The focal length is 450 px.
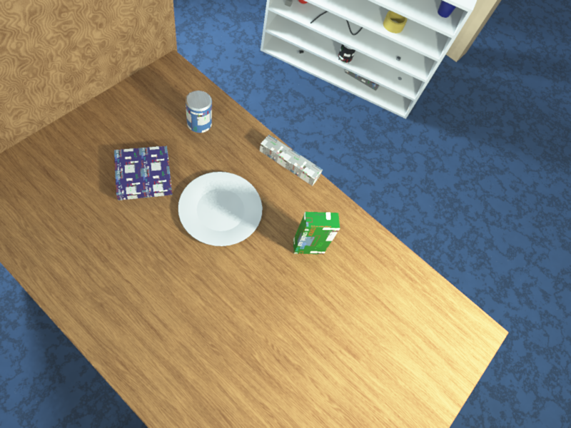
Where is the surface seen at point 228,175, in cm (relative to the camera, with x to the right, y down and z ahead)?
(-16.5, -11.2, 128.2)

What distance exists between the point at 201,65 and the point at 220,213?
131.7 cm

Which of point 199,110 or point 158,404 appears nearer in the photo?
point 158,404

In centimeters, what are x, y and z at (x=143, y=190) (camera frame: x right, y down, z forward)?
(-38.3, -6.5, 120.6)

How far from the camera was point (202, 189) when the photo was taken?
4.121 feet

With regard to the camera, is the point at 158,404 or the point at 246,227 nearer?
the point at 158,404

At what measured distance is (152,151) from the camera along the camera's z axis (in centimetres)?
126.3

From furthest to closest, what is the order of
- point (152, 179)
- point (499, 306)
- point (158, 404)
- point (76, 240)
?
1. point (499, 306)
2. point (152, 179)
3. point (76, 240)
4. point (158, 404)

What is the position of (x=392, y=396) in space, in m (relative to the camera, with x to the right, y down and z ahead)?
(0.263, 0.447, 1.092)

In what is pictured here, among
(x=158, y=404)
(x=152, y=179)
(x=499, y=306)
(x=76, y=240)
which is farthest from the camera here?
(x=499, y=306)

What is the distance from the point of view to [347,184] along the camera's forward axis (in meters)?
2.10

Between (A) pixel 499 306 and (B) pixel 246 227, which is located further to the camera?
(A) pixel 499 306

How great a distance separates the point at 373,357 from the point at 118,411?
95.2 centimetres

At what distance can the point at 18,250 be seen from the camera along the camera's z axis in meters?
1.11

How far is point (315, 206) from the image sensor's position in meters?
1.30

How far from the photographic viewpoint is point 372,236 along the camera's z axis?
4.204 ft

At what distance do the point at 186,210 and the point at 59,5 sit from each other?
0.57 m

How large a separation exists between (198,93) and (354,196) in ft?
3.32

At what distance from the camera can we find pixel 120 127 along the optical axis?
51.82 inches

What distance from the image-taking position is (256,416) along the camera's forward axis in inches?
40.41

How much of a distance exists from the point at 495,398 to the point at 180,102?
1.62m

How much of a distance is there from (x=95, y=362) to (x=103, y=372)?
0.03 m

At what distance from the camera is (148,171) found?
1233 mm
